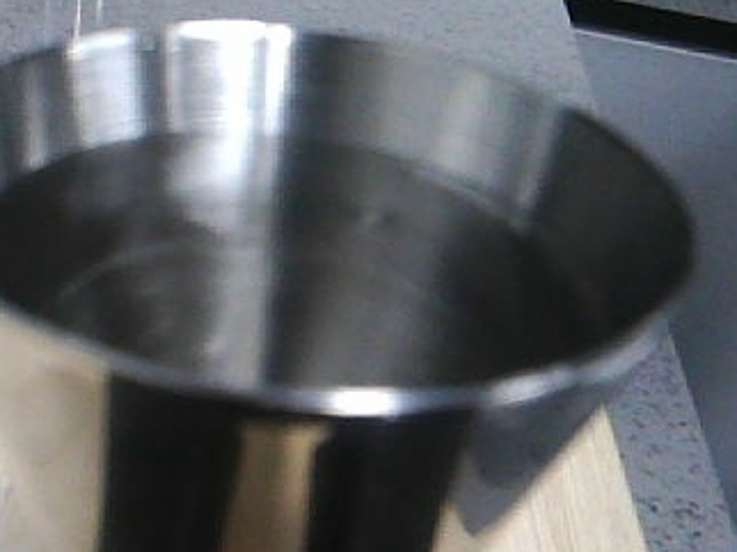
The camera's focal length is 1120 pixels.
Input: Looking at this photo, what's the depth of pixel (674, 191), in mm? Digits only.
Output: 80
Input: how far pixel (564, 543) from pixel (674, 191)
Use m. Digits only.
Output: 0.168
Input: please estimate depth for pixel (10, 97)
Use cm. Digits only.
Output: 8.3
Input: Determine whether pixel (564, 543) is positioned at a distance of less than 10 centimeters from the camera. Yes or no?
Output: No
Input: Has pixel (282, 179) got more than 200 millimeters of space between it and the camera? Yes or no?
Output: No
